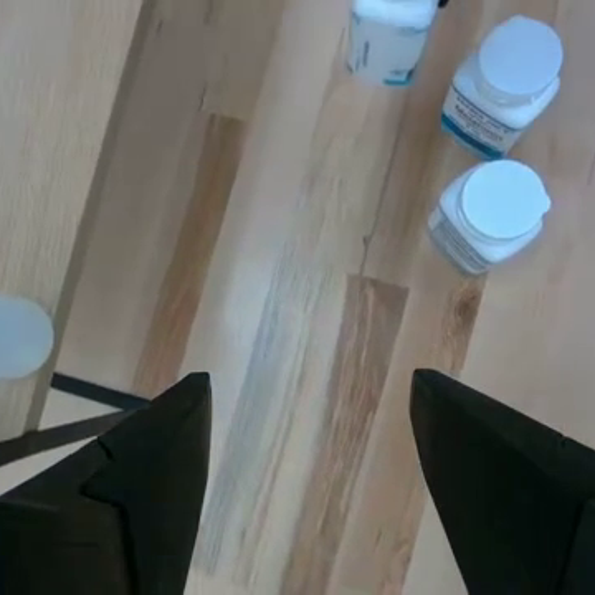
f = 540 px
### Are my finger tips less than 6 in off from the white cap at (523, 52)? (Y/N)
N

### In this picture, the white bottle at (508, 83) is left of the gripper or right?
Hmm, right.

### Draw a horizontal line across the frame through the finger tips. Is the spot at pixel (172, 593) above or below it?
The spot at pixel (172, 593) appears below the finger tips in the frame.

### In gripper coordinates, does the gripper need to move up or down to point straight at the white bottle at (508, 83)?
Move up.

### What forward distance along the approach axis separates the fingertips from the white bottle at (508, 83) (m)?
Approximately 0.188 m.

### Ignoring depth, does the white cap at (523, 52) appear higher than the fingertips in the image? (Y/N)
Y.

